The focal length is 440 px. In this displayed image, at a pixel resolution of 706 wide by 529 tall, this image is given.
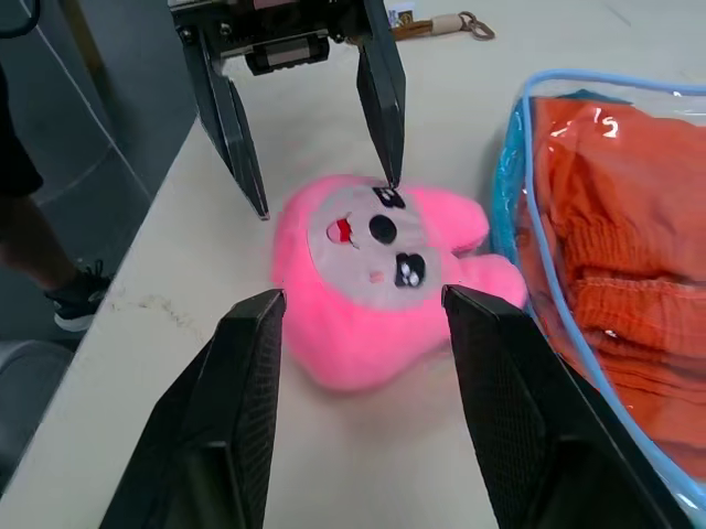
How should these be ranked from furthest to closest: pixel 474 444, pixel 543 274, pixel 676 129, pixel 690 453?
pixel 676 129 > pixel 543 274 > pixel 690 453 > pixel 474 444

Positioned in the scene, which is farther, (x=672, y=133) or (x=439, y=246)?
(x=672, y=133)

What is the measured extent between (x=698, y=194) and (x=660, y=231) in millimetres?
40

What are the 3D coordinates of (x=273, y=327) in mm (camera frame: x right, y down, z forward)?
(-15, 13, 88)

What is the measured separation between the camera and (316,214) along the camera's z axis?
173 mm

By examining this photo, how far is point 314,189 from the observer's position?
179mm

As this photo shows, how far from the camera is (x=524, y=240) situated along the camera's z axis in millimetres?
207

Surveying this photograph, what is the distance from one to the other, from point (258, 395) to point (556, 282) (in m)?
0.15

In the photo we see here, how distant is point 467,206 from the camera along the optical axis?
0.20 m

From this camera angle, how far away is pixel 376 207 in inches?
6.95

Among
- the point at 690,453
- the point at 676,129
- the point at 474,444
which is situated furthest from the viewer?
the point at 676,129

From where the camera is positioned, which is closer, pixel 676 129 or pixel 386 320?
pixel 386 320

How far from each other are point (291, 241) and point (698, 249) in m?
0.18

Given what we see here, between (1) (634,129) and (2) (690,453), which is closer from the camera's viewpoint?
(2) (690,453)

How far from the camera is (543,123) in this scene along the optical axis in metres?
0.24

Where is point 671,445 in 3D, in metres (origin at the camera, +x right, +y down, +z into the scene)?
(0.114, 0.063, 0.150)

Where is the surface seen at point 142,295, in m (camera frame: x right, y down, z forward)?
(-0.099, 0.015, 0.211)

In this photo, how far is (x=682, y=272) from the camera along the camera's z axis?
18.9cm

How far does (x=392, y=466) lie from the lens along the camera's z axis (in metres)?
0.16

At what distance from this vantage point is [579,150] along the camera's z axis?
0.778ft

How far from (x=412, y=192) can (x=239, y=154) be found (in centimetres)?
7.4

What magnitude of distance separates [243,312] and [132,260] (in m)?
0.17

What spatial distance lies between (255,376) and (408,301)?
9.8 centimetres
